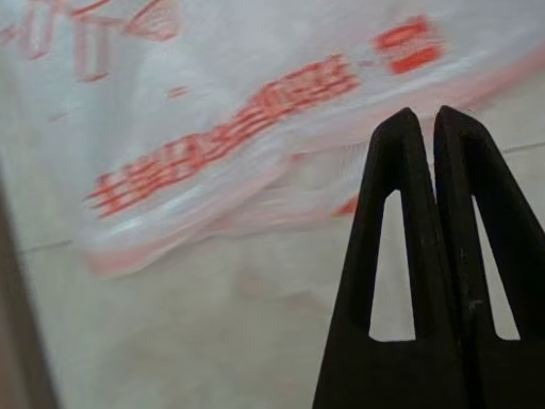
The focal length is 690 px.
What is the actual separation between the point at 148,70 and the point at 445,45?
0.673 ft

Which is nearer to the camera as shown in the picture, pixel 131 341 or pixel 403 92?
pixel 403 92

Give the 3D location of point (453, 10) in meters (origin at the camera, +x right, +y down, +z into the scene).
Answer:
(0.116, -0.123, 0.424)

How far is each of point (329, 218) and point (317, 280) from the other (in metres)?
0.050

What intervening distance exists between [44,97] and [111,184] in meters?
0.073

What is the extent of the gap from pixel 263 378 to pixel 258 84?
0.770ft

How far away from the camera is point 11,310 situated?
1.938 ft

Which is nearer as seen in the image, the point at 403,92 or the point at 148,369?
the point at 403,92

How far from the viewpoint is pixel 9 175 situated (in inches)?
23.05

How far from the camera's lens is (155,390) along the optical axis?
1.924ft

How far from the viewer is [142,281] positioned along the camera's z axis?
57.5 centimetres

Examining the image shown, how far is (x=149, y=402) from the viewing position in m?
0.589

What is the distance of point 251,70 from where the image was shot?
19.13 inches

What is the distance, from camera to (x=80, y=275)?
1.926 ft

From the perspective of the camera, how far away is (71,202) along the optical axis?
0.502 m

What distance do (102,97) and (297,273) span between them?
193mm

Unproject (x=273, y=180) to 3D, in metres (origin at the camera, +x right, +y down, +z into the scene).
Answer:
(0.002, -0.018, 0.508)

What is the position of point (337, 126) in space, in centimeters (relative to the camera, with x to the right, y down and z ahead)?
(4.6, -5.4, 47.6)

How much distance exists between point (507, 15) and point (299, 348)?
0.297 meters

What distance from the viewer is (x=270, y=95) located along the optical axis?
477 millimetres
